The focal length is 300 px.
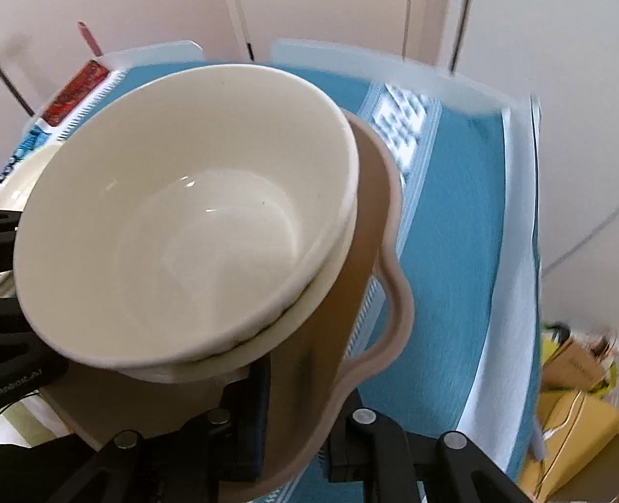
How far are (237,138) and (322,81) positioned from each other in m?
0.223

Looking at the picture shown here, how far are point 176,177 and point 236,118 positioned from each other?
0.141ft

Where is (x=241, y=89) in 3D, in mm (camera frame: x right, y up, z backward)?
(-27, 68, -111)

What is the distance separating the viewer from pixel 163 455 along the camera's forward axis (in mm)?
59

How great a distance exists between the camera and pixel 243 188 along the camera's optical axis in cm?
13.5

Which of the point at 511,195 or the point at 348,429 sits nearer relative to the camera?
the point at 348,429

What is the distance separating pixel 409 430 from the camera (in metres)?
0.143

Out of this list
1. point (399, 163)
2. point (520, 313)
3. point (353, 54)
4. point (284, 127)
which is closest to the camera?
point (284, 127)

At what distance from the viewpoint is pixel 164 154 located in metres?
0.128

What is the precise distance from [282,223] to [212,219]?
3.2cm

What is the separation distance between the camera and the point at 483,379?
149 mm

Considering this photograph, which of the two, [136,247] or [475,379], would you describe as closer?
[136,247]

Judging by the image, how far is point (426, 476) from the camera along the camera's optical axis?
60 millimetres

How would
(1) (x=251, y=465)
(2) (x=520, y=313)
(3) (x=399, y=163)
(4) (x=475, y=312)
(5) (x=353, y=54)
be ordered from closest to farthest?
(1) (x=251, y=465) → (2) (x=520, y=313) → (4) (x=475, y=312) → (3) (x=399, y=163) → (5) (x=353, y=54)

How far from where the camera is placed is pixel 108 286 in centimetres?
11.2

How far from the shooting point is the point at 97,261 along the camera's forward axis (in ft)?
0.369

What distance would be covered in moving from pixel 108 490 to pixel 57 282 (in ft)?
0.276

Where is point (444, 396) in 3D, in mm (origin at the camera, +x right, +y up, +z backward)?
(82, -83, -151)

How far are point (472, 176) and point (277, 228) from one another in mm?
193

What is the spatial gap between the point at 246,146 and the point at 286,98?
0.033 metres

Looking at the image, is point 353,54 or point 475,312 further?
point 353,54

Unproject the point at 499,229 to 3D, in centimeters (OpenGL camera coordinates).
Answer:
(14.9, 2.0, -20.3)

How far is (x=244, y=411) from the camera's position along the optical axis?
7.4 centimetres
